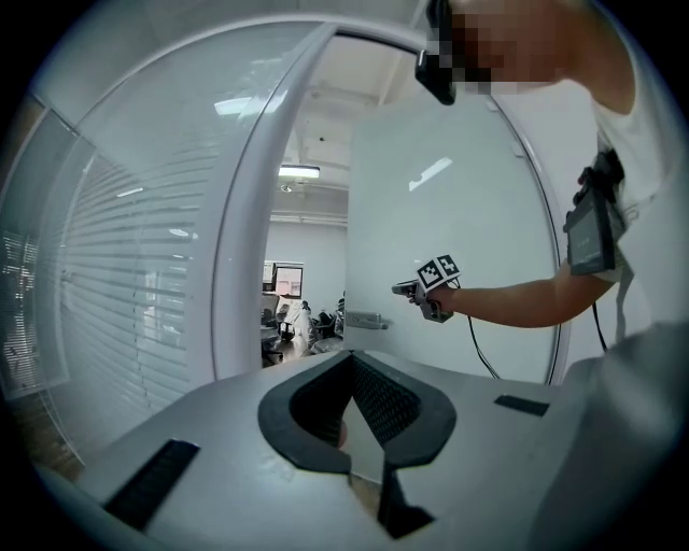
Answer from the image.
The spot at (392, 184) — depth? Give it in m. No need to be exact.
about 0.7 m
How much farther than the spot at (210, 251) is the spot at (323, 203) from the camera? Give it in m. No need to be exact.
about 3.4 m
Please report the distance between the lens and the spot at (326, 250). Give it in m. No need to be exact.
about 3.9 m
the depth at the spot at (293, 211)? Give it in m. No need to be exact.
about 3.6 m
